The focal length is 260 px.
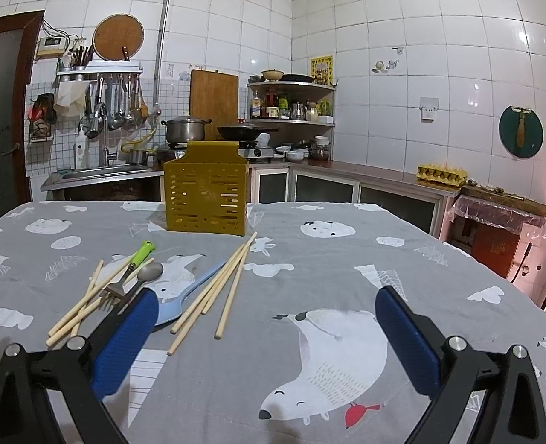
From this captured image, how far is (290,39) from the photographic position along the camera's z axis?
2.191 metres

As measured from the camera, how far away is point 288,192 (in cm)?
183.7

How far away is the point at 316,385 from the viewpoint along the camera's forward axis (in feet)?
0.579

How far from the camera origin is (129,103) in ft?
4.642

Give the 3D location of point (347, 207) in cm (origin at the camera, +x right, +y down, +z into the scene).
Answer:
(19.8, -3.8, 68.0)

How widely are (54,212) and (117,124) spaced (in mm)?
1126

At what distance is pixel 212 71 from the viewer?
5.789 ft

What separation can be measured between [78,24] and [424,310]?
212.4cm

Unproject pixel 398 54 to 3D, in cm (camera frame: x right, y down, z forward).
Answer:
(96.1, -124.4, 151.9)

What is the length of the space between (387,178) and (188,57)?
1.624 metres

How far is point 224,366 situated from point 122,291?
162 mm

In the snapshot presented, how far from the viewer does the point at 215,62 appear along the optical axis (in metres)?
1.777

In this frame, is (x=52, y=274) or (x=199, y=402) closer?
(x=199, y=402)

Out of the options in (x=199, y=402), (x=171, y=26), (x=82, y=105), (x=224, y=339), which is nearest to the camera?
(x=199, y=402)

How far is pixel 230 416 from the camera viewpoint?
0.145 m

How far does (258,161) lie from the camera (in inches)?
66.67

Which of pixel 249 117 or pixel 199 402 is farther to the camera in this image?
pixel 249 117

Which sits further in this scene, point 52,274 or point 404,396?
point 52,274

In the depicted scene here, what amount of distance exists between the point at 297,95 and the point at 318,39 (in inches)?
24.60

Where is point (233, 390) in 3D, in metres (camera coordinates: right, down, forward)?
(-0.029, 0.128, 0.168)

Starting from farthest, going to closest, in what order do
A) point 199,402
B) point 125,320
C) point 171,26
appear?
point 171,26
point 199,402
point 125,320

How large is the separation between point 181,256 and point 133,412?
0.262 metres

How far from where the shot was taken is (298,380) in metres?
0.182
